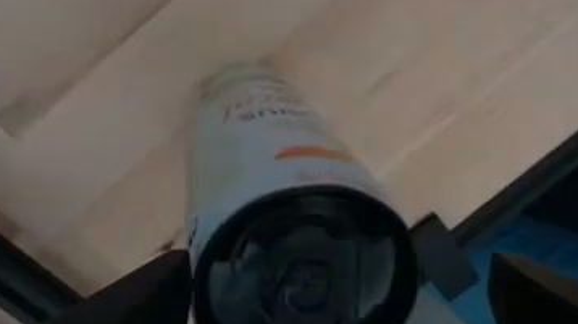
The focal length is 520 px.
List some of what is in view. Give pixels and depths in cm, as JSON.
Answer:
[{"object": "pale can", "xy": [275, 199], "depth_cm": 11.5}]

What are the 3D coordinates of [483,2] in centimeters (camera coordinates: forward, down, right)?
(26.7, -8.1, 9.9)

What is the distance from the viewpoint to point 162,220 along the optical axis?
0.277 metres

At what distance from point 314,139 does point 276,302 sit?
0.146 ft

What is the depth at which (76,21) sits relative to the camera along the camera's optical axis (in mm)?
237

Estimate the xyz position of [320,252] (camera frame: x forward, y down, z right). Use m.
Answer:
(0.121, 0.021, 0.007)

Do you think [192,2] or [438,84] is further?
[438,84]

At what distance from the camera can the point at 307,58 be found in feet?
0.857

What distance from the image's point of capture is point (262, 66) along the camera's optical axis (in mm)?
258

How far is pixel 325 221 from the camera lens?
0.120m

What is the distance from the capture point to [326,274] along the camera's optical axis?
123 mm

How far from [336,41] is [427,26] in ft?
0.156

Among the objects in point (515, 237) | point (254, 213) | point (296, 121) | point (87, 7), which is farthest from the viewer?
point (515, 237)

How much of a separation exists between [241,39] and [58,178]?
0.112 metres

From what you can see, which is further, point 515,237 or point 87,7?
point 515,237

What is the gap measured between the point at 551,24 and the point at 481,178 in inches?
3.58

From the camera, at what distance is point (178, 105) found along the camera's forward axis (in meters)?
0.258

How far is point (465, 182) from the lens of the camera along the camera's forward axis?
0.303 m
